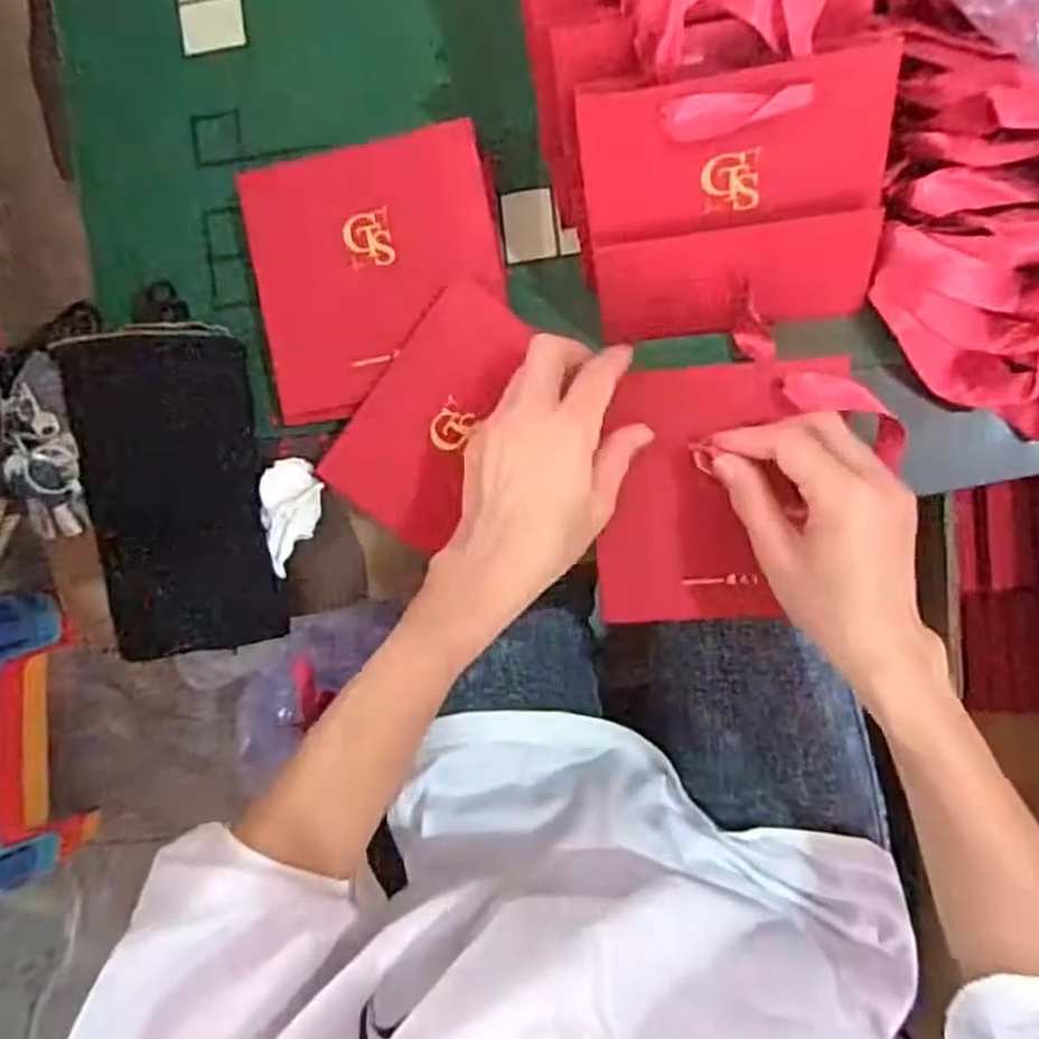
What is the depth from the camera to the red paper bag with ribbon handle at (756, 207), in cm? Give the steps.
Edges: (581, 186), (884, 186)
Actual size across the line of sight ≈ 14.8 cm
Apparent size = 884 - 581 = 303 px
Focal length ≈ 800 px
Depth = focal length × actual size / apparent size = 800 × 14.8 / 303 = 39.1 cm
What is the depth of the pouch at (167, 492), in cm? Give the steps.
Edges: (142, 327), (199, 650)
Actual size across the line of sight ≈ 20.2 cm
Apparent size = √((199 - 142)² + (650 - 327)²) = 328 px
Depth = focal length × actual size / apparent size = 800 × 20.2 / 328 = 49.3 cm
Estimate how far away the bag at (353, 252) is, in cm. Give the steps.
Edges: (293, 159), (344, 419)
Actual size across the line of sight ≈ 15.2 cm
Apparent size = √((344 - 293)² + (419 - 159)²) = 265 px
Depth = focal length × actual size / apparent size = 800 × 15.2 / 265 = 45.9 cm
